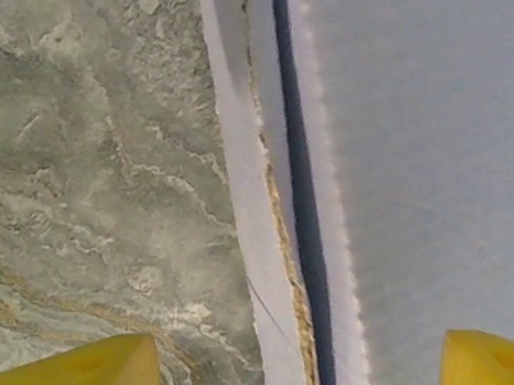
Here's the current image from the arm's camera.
- Say how far the tool tip is from the paper box located at (488, 44).
A) 5.1 inches
B) 2.6 inches
- B
